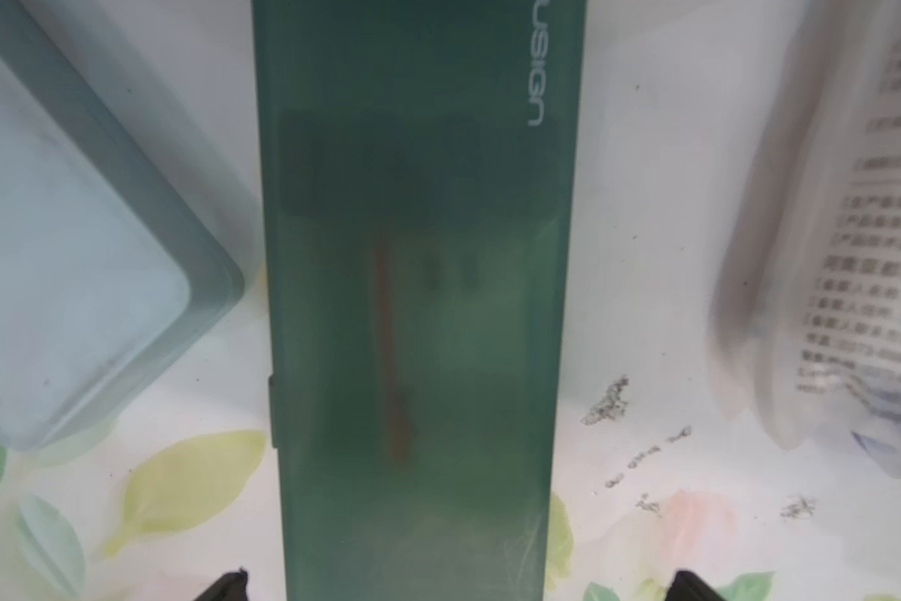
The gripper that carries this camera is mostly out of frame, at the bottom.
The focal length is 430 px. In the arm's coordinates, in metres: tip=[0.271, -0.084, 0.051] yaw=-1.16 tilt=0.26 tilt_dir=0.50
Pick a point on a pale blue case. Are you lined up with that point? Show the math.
Pale blue case: at (15, 249)
Going straight down, the gripper lands at: (464, 543)
Offset right in the image ≈ -0.101 m
Offset up in the image ≈ 0.071 m
Image right, in the arm's axes = (cos(yaw), sin(yaw)) = (cos(-1.16), sin(-1.16)) = (0.399, -0.917)
Image up, in the arm's axes = (-sin(yaw), cos(yaw)) = (0.917, 0.399)
Move = offset right × image right + offset up × image up = -0.101 × (0.399, -0.917) + 0.071 × (0.917, 0.399) = (0.025, 0.121) m
Target = tip + move = (0.271, -0.084) + (0.025, 0.121) = (0.296, 0.037) m
Distance to move = √(0.025² + 0.121²) = 0.124 m
Lined up (within 0.02 m)? 0.124 ≥ 0.02, so no
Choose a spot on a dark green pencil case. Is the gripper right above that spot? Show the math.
Dark green pencil case: at (420, 315)
Going straight down, the gripper lands at: (464, 543)
Offset right in the image ≈ -0.010 m
Offset up in the image ≈ 0.057 m
Image right, in the arm's axes = (cos(yaw), sin(yaw)) = (cos(-1.16), sin(-1.16)) = (0.399, -0.917)
Image up, in the arm's axes = (-sin(yaw), cos(yaw)) = (0.917, 0.399)
Move = offset right × image right + offset up × image up = -0.010 × (0.399, -0.917) + 0.057 × (0.917, 0.399) = (0.048, 0.032) m
Target = tip + move = (0.271, -0.084) + (0.048, 0.032) = (0.319, -0.052) m
Distance to move = √(0.048² + 0.032²) = 0.058 m
Lined up (within 0.02 m)? 0.058 ≥ 0.02, so no
